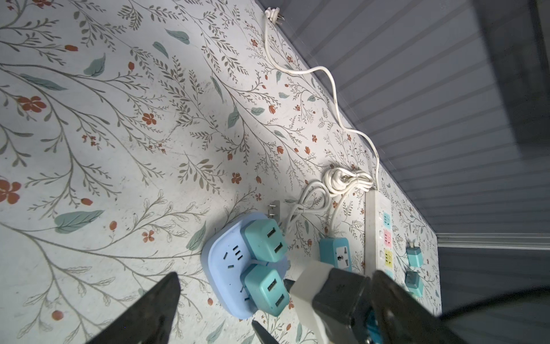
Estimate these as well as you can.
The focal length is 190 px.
In the camera's view, which way, left or right, should the pale blue socket hub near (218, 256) be pushed to move it toward the gripper?
Answer:
Right
If grasping right here misses the pale blue socket hub, should the retry be further to the right or left in the camera view?
Answer:
Left
